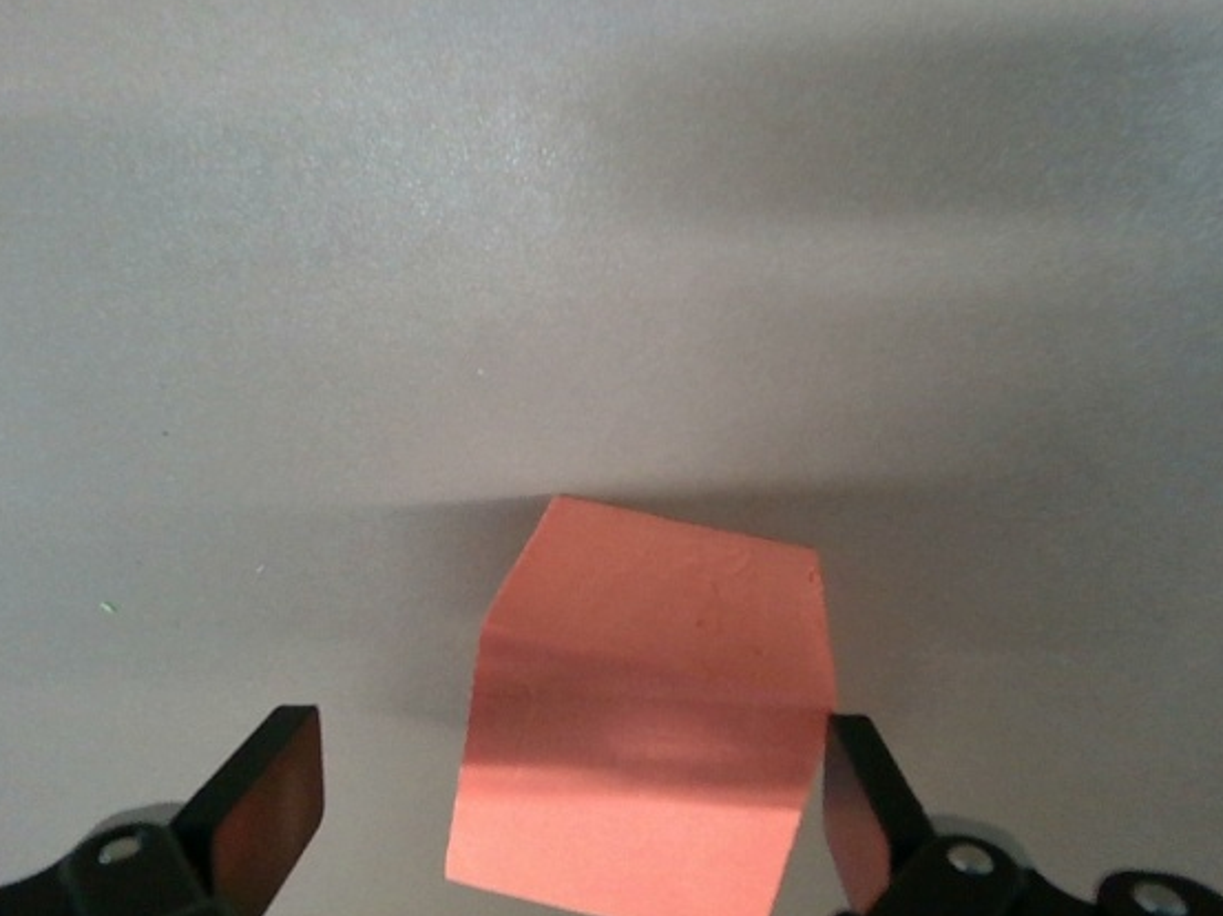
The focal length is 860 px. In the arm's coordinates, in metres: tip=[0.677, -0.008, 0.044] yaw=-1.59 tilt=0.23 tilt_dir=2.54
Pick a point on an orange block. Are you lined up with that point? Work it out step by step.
Orange block: pixel (653, 702)
Where the gripper would land: (574, 758)
Error right in the picture ≈ 0.016 m
Error up in the picture ≈ 0.019 m
Picture right, in the arm's axes = (cos(yaw), sin(yaw)) = (cos(-1.59), sin(-1.59)) = (-0.019, -1.000)
Picture up, in the arm's axes = (-sin(yaw), cos(yaw)) = (1.000, -0.019)
Move = error right × picture right + error up × picture up = 0.016 × (-0.019, -1.000) + 0.019 × (1.000, -0.019) = (0.019, -0.016) m
Goal = tip + move = (0.677, -0.008) + (0.019, -0.016) = (0.696, -0.024) m
Length of the move = √(0.019² + (-0.016)²) = 0.025 m
Lined up (within 0.02 m)? 0.025 ≥ 0.02, so no
